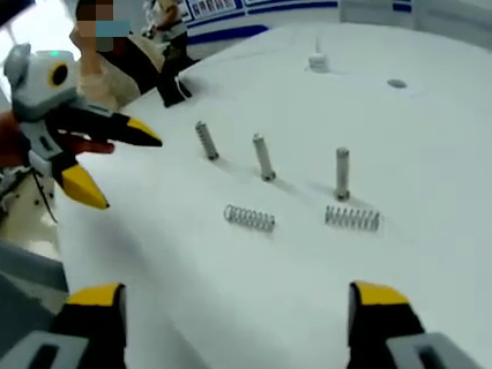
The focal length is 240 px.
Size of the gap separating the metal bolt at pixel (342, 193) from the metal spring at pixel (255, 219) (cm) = 6.4
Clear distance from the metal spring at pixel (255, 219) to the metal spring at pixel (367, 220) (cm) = 4.8
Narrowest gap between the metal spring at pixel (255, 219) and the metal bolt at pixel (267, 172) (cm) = 4.6
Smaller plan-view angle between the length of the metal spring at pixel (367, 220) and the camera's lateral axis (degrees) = 24
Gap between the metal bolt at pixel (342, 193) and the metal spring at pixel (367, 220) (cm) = 1.0
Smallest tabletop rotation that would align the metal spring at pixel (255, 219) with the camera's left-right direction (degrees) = 27
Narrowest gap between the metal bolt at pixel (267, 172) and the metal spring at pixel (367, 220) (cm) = 7.8
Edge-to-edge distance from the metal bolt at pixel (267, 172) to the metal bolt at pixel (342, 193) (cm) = 7.3
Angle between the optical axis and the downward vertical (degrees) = 47
